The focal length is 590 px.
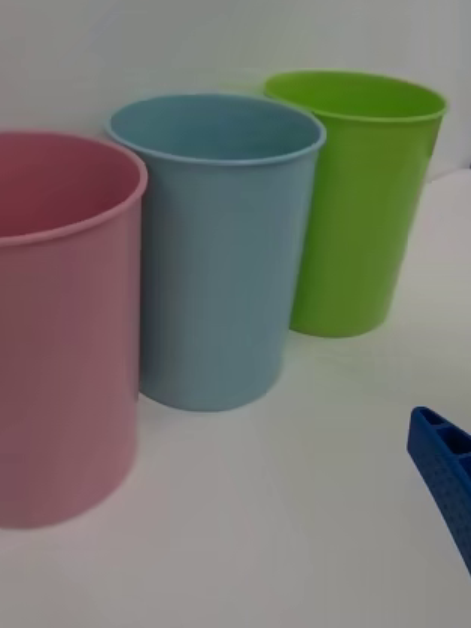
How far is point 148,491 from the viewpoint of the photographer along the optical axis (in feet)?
1.425

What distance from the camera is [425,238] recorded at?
786 mm

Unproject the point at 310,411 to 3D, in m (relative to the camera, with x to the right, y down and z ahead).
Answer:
(0.063, 0.081, 0.514)

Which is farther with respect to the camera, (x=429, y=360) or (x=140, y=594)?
(x=429, y=360)

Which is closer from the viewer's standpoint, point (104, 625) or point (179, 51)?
point (104, 625)

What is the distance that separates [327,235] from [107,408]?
0.257m

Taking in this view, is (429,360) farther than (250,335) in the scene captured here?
Yes

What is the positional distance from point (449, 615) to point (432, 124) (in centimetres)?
35.7

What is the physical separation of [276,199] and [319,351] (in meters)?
0.215

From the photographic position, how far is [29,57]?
0.399 metres

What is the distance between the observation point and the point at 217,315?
1.461 feet

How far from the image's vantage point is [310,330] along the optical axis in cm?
59.6

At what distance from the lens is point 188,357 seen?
1.536 ft

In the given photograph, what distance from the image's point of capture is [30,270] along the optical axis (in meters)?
0.286

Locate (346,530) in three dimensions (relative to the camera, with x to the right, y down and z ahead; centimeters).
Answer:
(7.5, 14.7, 42.2)

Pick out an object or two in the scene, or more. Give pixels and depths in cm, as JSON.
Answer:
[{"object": "pink bin", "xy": [15, 335], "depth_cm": 30.8}]

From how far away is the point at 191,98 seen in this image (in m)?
0.493

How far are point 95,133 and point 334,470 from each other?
327 mm
